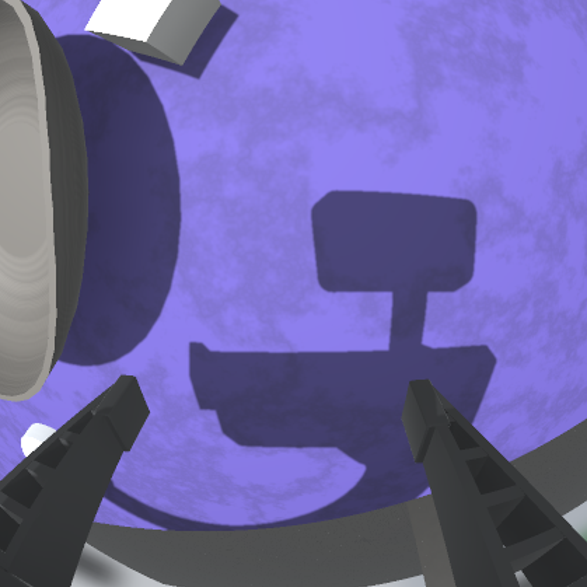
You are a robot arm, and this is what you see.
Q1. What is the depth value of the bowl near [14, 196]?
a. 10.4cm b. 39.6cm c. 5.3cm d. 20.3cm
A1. a

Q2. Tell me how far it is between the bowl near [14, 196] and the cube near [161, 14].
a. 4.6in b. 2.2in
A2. a

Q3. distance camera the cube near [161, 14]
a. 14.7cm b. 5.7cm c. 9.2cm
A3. b

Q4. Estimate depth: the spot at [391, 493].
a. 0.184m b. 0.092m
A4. a

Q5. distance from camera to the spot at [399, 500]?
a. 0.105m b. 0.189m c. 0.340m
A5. b

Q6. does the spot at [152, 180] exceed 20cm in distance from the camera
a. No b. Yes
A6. a

